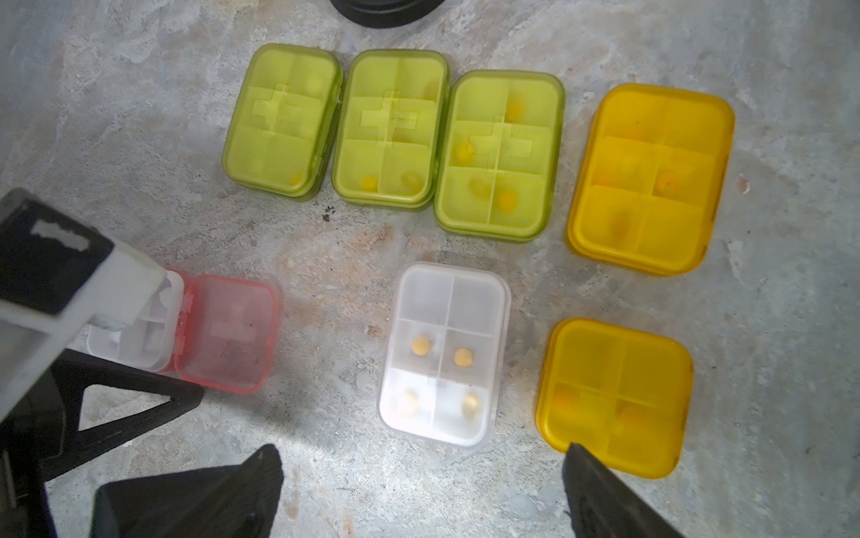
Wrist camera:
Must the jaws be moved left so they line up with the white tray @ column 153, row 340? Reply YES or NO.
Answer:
YES.
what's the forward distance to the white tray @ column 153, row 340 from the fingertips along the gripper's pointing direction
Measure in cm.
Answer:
12 centimeters.
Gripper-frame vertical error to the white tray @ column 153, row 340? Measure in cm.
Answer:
Down 5 centimeters.
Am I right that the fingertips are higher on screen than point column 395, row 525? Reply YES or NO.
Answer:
YES.
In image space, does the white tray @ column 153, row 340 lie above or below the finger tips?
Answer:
Above.
